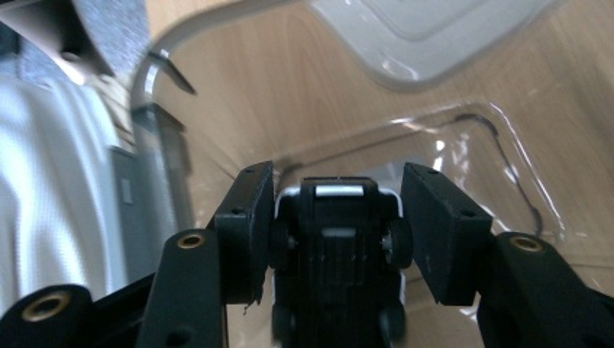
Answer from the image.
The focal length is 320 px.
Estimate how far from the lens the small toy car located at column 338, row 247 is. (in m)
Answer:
0.090 meters.
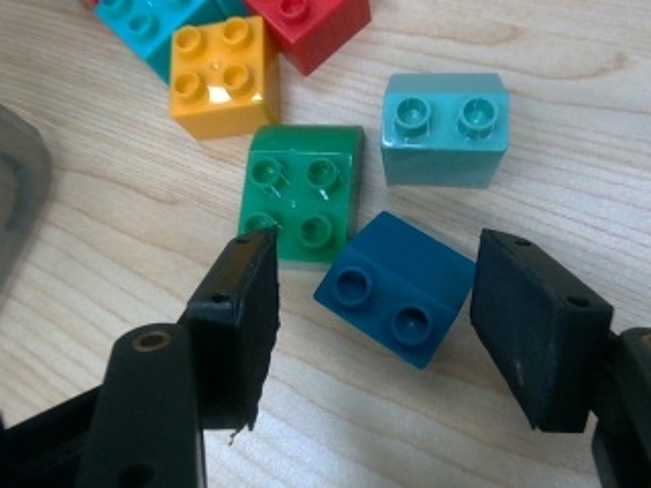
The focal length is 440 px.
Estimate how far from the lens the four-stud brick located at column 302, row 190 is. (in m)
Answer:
0.126 meters.
